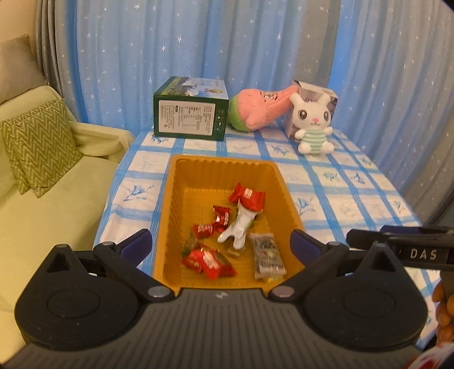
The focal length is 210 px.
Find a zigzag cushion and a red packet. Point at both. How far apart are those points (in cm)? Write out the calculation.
Zigzag cushion: pixel (41, 142), depth ≈ 72.7 cm
Red packet: pixel (252, 200), depth ≈ 40.2 cm
Gap across the image ≈ 94.0 cm
Depth gap = 72.7 − 40.2 = 32.5 cm
Total distance = √(gap across the image² + depth gap²) = √(94.0² + 32.5²) = 99.5 cm
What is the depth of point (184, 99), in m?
0.527
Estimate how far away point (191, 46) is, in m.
0.756
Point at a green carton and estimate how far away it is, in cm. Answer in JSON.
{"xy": [189, 108], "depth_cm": 54.3}
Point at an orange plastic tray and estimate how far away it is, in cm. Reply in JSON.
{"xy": [199, 182], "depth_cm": 43.5}
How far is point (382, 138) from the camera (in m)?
0.781
